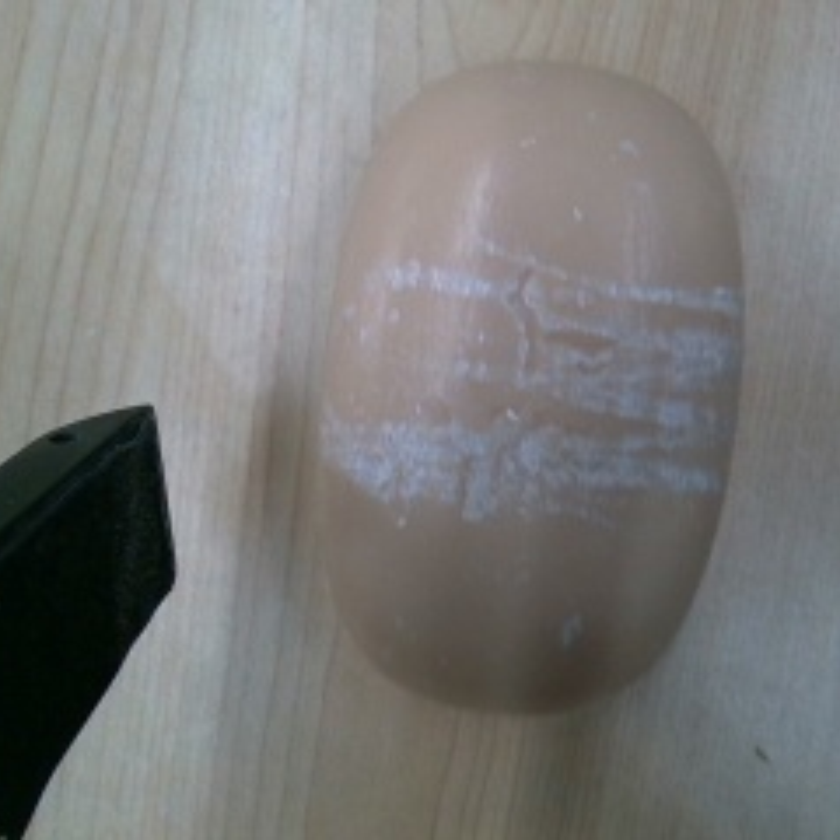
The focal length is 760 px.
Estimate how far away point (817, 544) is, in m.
0.124
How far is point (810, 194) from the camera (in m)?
0.121
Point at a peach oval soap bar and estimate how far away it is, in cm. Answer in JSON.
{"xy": [530, 393], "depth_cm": 9.4}
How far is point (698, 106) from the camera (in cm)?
12.0
